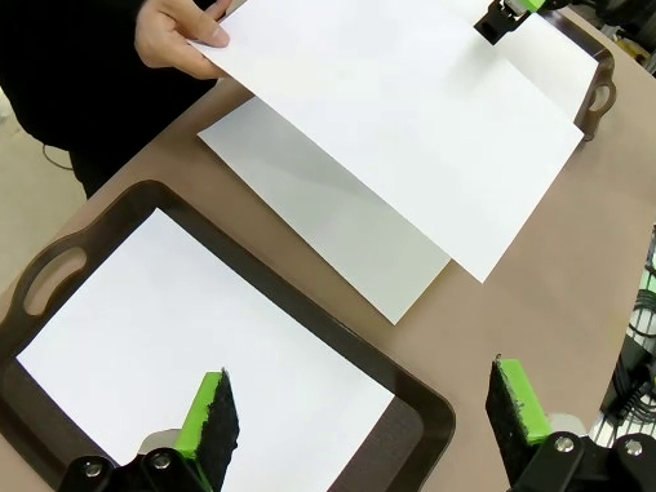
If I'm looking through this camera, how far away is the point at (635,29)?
The camera is separated from the point at (635,29) by 190.0 cm.
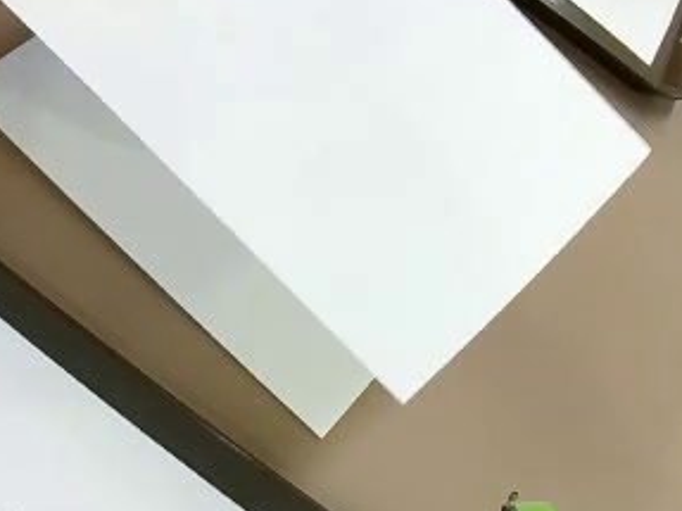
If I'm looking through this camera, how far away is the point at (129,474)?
The camera is separated from the point at (129,474) by 40.9 cm.
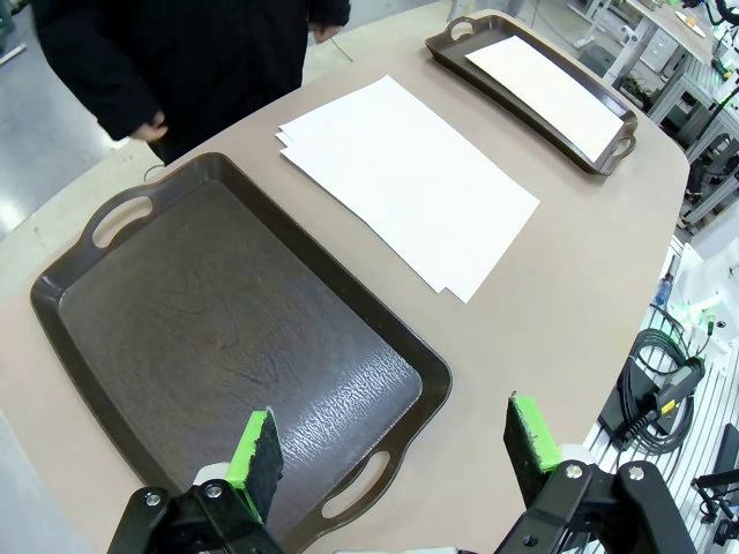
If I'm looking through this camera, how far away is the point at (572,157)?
The camera is separated from the point at (572,157) by 60.1 cm.
